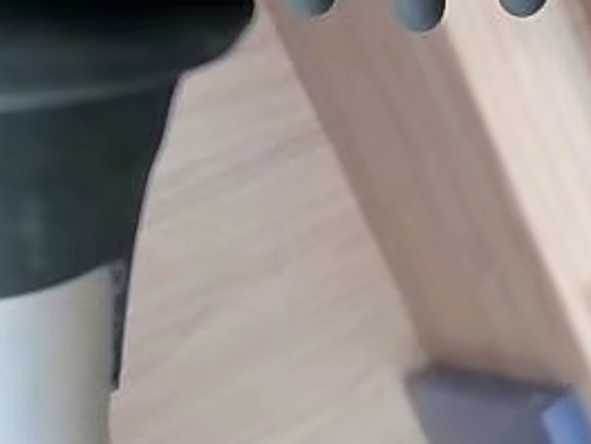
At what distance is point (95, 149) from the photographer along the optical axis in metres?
0.061

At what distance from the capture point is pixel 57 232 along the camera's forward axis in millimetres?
63

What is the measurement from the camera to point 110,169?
6.4 centimetres

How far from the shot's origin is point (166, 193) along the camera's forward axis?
0.607 metres

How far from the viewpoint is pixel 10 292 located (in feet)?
0.207

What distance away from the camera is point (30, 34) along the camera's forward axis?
0.051 m

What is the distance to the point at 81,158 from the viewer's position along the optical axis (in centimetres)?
6.0

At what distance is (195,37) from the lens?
61 mm
